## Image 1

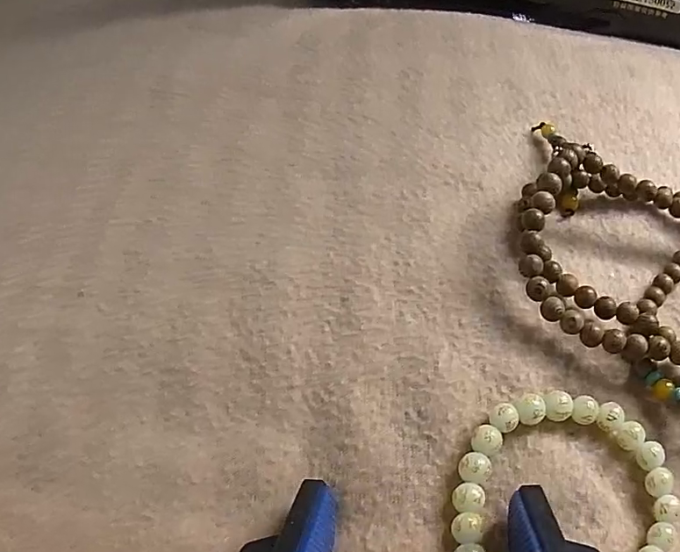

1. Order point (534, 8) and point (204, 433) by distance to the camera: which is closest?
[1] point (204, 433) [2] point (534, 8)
1
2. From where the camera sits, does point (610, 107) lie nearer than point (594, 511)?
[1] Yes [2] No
2
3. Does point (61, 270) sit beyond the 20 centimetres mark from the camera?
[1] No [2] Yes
1
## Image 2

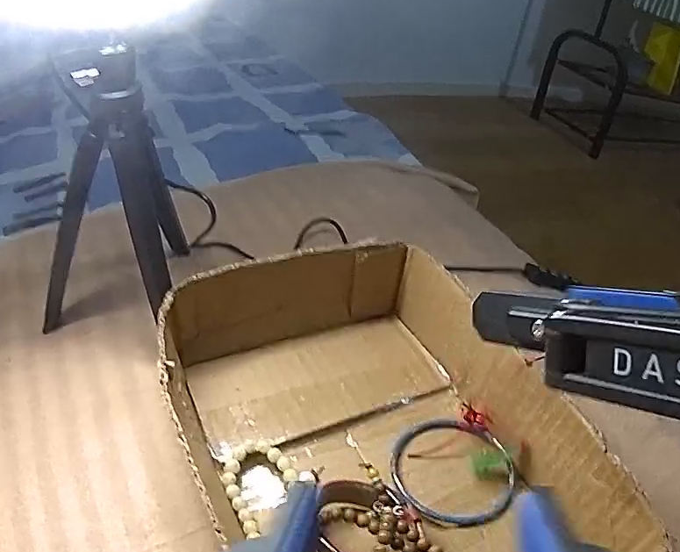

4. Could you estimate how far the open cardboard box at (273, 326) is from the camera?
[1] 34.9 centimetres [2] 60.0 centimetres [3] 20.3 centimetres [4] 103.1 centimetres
1
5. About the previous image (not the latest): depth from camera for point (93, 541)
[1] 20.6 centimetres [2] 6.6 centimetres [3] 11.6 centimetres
3
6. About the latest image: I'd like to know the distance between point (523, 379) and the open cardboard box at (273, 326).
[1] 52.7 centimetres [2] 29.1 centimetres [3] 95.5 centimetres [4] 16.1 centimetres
4
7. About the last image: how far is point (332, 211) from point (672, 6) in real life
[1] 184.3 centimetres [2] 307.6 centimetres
1
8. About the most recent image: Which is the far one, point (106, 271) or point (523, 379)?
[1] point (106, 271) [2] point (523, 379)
1
